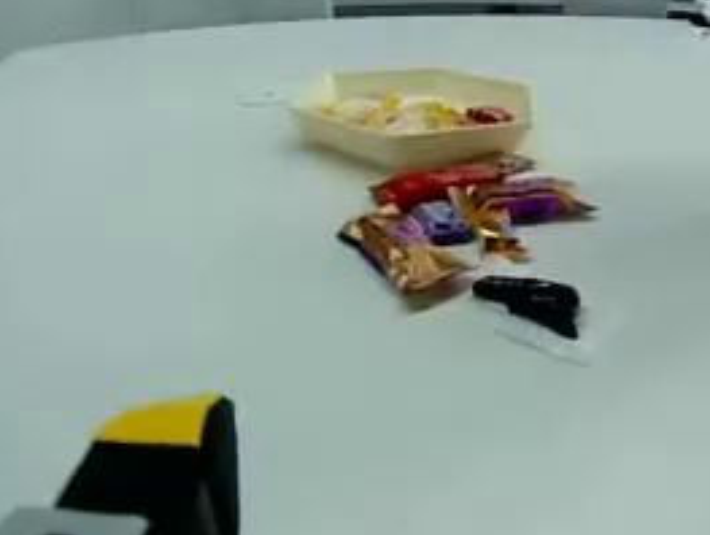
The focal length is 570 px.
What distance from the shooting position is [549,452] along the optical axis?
0.600 feet

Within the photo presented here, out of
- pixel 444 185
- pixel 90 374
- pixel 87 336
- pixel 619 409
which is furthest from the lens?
pixel 444 185

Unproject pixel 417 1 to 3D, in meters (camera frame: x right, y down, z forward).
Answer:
(0.215, -1.082, 2.159)

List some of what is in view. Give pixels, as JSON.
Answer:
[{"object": "cream tray", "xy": [487, 93]}]

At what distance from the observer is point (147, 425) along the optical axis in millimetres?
109

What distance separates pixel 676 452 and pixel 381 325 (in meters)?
0.133

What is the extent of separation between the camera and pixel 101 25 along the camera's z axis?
88.85 inches

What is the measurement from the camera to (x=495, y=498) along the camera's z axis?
0.170 meters

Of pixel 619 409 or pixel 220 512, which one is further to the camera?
pixel 619 409

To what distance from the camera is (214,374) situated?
0.756ft

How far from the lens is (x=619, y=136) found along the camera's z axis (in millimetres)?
455

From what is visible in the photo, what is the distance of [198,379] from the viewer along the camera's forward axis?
8.96 inches

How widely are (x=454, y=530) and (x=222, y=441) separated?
8.6 cm

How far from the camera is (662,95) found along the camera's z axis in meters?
0.578

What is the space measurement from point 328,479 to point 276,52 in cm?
74.0

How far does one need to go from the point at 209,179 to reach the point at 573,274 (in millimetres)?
259

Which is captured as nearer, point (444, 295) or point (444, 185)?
point (444, 295)

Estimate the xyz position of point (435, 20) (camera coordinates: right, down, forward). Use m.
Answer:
(0.157, -0.525, 1.132)
